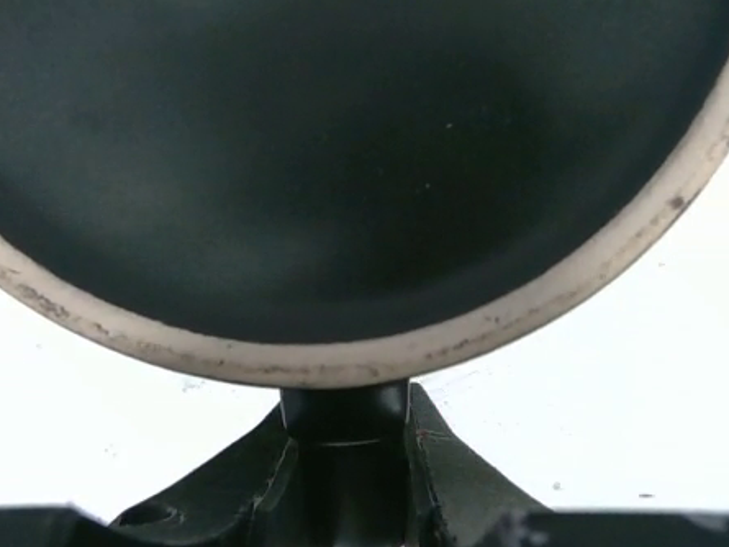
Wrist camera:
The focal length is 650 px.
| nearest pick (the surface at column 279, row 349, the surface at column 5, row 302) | the surface at column 279, row 349 |
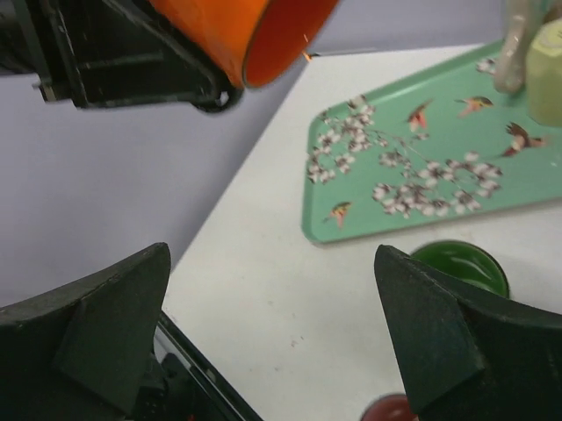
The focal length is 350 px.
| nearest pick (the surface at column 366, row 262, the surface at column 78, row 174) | the surface at column 366, row 262 |
